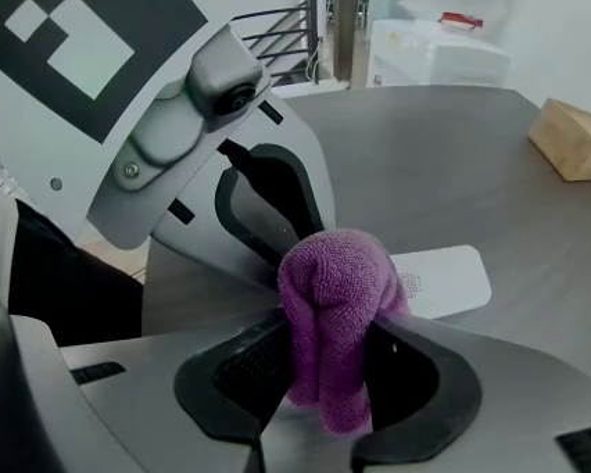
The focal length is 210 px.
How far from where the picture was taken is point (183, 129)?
0.07m

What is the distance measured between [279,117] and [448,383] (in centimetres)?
13.1

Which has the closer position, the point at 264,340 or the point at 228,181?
the point at 264,340

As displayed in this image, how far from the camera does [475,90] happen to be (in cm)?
28.9

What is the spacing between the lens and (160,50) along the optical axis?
4.3 centimetres

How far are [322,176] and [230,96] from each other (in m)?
0.07

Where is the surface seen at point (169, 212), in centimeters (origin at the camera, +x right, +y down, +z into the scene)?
(-5.7, -0.9, 8.9)

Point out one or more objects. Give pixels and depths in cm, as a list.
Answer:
- purple cloth (332,300): 8.7 cm

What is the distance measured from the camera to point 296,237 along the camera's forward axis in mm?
183

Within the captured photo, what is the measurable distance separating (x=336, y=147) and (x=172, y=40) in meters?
0.22

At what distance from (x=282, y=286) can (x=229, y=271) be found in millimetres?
32

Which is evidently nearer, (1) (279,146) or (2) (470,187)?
(1) (279,146)

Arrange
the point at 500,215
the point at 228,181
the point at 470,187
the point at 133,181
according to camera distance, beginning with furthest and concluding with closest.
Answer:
1. the point at 470,187
2. the point at 500,215
3. the point at 228,181
4. the point at 133,181

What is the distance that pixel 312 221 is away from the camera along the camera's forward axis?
0.432 feet

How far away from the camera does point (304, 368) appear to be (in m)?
0.10

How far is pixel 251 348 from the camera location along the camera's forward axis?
0.07 m

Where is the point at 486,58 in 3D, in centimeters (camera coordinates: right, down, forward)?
(42.5, -39.5, 25.0)

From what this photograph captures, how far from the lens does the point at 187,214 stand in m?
0.09
